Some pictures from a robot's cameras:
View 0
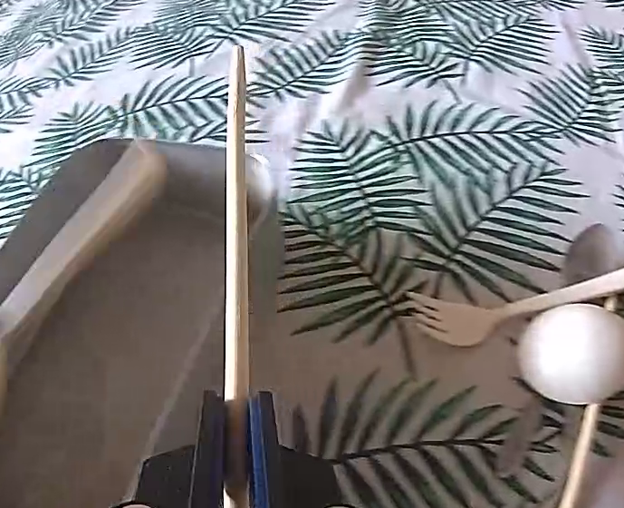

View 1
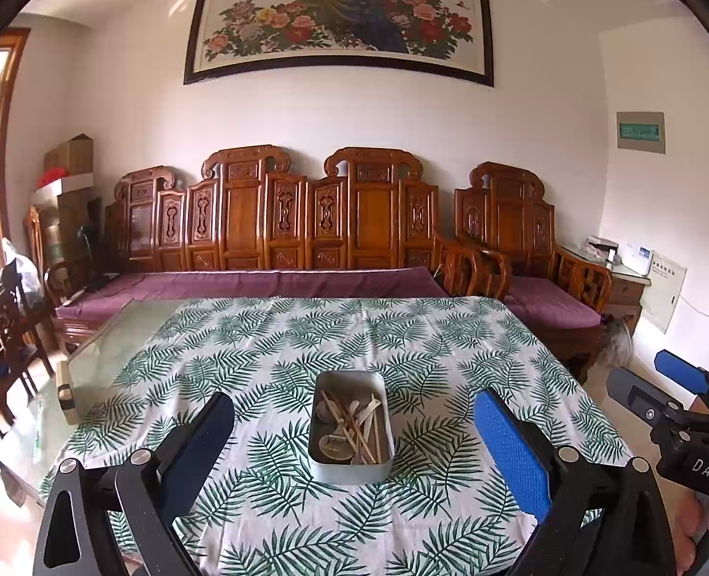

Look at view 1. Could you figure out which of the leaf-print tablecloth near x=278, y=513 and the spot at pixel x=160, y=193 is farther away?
The spot at pixel x=160, y=193 is the more distant one.
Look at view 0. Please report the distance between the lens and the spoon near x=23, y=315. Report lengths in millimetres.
Maybe 252mm.
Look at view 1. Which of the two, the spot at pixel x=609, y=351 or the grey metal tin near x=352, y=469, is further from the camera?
The spot at pixel x=609, y=351, I'd say.
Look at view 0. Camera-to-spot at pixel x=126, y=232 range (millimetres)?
Around 304mm.
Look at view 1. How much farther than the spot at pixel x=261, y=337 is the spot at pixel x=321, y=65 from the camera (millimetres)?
Something like 572mm.
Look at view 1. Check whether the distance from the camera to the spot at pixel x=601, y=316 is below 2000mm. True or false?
true
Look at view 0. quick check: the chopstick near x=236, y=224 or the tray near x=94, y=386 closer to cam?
The chopstick is closer to the camera.
